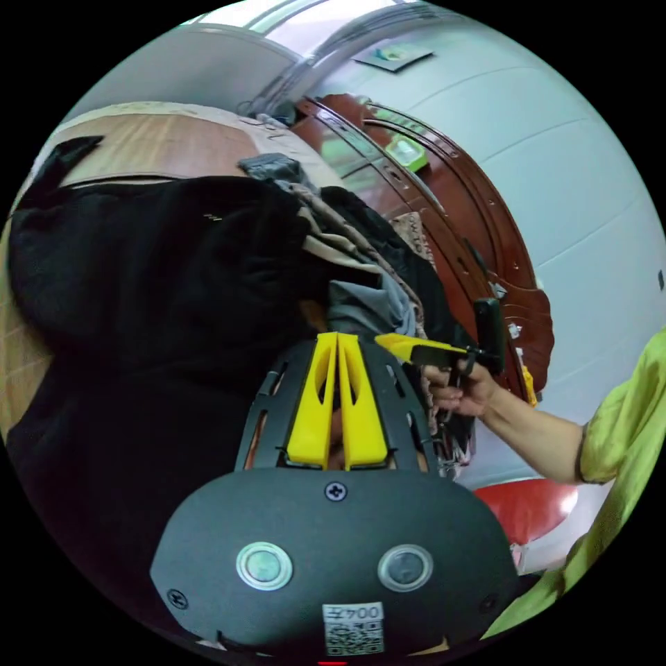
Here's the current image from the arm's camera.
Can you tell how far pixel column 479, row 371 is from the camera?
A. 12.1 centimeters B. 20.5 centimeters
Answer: B. 20.5 centimeters
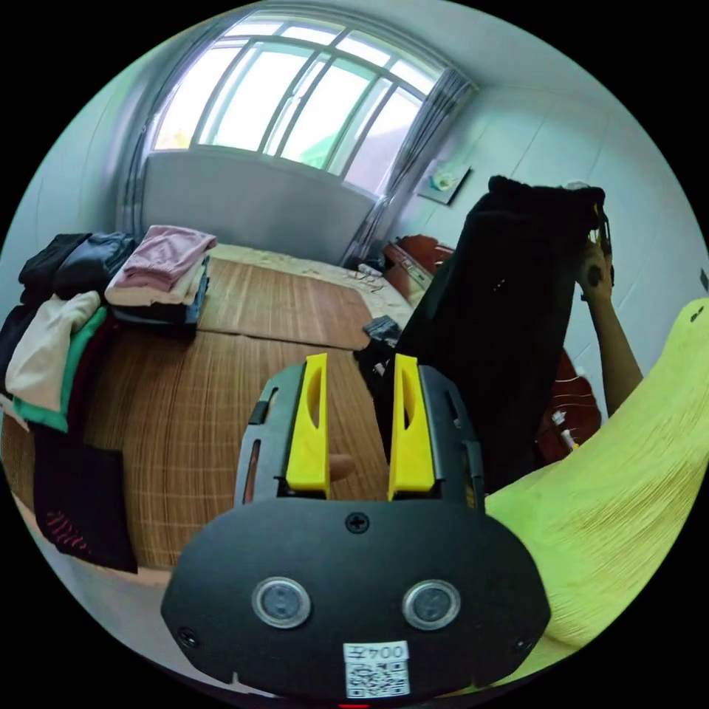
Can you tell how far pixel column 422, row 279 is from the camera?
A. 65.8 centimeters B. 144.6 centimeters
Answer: B. 144.6 centimeters
